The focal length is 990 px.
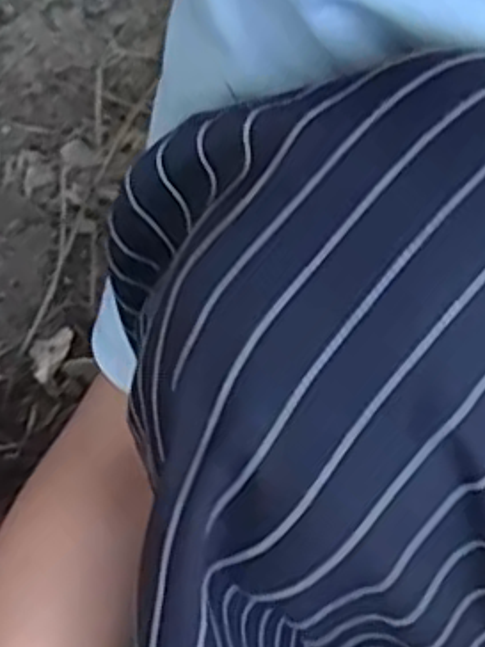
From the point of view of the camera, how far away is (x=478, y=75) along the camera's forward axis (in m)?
0.227

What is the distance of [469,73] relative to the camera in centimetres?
22.7

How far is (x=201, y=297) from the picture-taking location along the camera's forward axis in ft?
0.726

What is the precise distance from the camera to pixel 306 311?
22.0 cm

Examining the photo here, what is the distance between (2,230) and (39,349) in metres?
0.135

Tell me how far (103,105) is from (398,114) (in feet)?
2.607

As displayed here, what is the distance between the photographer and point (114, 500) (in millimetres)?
384

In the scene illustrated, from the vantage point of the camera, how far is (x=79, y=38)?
1.058 meters

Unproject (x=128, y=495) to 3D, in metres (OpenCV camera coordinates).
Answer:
(-0.045, 0.068, 0.387)

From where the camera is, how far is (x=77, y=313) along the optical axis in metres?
0.812

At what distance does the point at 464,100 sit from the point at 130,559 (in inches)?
9.08

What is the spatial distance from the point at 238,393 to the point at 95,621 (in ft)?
0.619

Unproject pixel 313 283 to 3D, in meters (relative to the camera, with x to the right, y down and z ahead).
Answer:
(0.015, -0.008, 0.220)

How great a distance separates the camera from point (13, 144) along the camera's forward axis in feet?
3.095

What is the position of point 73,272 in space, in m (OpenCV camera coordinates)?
(-0.145, -0.043, 0.845)

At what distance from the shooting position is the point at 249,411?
0.736 ft

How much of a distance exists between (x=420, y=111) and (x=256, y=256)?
48 mm
